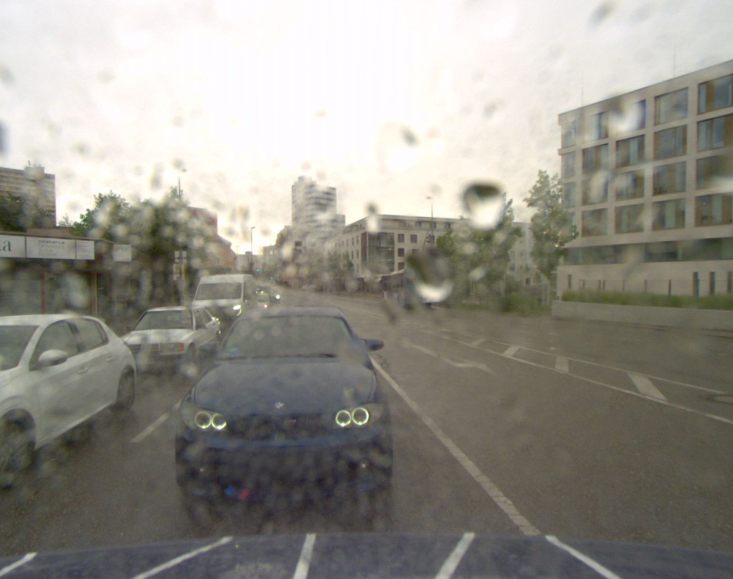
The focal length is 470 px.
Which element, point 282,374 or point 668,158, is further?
point 668,158

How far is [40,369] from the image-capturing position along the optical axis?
13.7ft

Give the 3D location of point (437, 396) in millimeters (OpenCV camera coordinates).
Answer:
(1071, 1706, 7578)

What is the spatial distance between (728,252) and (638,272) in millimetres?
6708

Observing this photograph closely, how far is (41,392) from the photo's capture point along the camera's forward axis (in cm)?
419

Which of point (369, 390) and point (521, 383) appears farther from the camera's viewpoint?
point (521, 383)

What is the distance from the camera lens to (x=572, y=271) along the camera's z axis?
5356 cm

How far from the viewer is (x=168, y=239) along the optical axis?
43.4 metres

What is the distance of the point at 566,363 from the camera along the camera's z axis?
1071 centimetres

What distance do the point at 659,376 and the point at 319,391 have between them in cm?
793

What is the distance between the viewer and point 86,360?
523cm

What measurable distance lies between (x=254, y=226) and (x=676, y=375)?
5932 cm

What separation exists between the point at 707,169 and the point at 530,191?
28318 mm

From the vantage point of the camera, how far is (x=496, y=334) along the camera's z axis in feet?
55.9

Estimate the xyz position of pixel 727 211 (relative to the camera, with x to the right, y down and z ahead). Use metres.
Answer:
(30.04, -6.52, 43.70)

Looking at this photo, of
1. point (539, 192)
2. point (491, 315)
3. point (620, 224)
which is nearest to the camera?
point (539, 192)

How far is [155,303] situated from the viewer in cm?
3857

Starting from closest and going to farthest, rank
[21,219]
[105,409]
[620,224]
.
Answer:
[105,409] < [620,224] < [21,219]

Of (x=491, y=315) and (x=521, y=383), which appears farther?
(x=491, y=315)

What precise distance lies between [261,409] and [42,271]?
1956cm

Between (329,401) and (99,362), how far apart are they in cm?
359

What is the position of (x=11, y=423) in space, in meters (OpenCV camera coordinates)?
(-3.08, 1.15, 3.67)

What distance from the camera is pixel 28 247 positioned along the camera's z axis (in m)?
16.6
